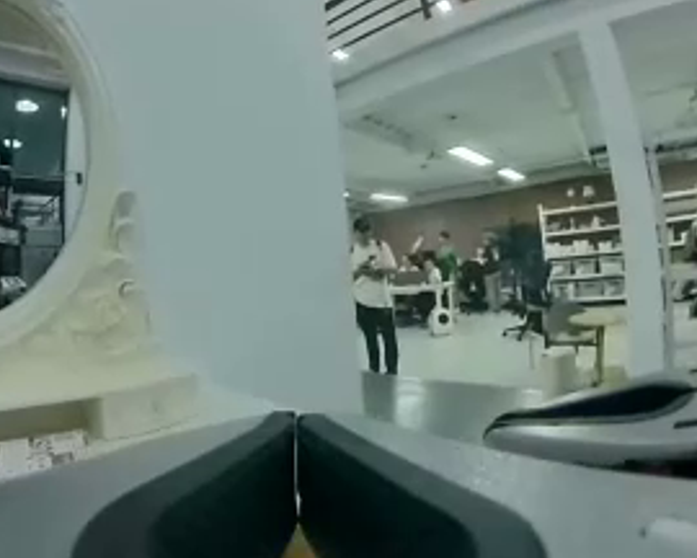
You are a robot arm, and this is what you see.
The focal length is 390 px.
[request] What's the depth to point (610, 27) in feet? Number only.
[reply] 6.8
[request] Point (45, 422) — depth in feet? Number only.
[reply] 1.4
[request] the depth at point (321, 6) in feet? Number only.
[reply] 4.1
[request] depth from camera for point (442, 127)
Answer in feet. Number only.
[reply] 14.9
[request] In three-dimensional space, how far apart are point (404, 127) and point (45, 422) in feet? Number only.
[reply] 15.1
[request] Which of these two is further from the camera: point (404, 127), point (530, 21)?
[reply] point (404, 127)
